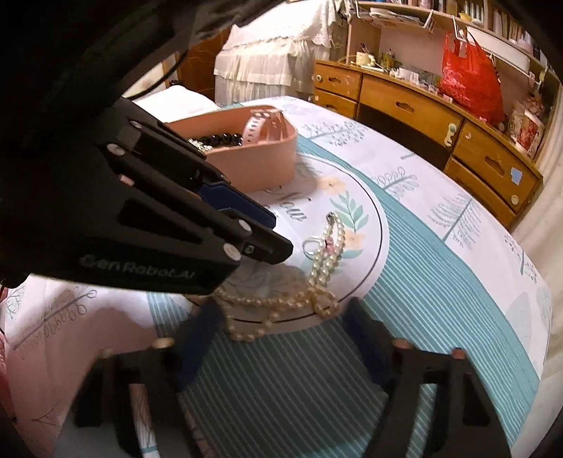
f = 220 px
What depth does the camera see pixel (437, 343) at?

10.3 cm

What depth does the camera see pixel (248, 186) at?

18.6 cm

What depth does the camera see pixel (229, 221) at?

8.3 cm

